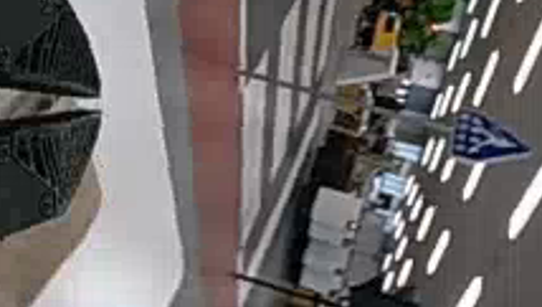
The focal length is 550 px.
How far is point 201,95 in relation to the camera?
3.286 meters

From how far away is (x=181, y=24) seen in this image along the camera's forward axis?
8.925ft

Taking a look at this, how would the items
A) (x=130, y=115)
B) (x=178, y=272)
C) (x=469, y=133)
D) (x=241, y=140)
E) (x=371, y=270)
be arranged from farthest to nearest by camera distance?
(x=371, y=270), (x=241, y=140), (x=469, y=133), (x=178, y=272), (x=130, y=115)

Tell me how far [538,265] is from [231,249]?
2708mm

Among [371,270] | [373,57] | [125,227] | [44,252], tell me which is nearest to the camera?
[44,252]

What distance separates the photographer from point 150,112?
75.7 cm

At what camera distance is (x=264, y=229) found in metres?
6.318

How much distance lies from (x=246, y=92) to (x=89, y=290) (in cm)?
344.1

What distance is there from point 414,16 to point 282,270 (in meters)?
4.928

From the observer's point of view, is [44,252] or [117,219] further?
[117,219]

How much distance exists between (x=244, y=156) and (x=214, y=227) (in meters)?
0.643

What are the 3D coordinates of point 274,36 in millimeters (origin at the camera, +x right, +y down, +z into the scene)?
(33, -967, 4478)

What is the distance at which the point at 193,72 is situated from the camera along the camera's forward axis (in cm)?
307.1

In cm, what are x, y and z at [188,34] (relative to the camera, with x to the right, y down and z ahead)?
(-43.0, -62.6, 284.3)

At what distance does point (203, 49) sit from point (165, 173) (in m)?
2.332

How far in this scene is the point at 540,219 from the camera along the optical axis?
500.0 cm

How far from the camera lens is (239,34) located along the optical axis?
11.797 feet

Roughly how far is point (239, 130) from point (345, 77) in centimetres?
351.8

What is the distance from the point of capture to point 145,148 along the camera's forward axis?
77.4 cm

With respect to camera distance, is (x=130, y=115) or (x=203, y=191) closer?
(x=130, y=115)

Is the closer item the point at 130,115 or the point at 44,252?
the point at 44,252

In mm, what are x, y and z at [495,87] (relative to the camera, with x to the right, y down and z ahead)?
(3112, -917, 7476)

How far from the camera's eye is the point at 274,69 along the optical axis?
4.770 metres
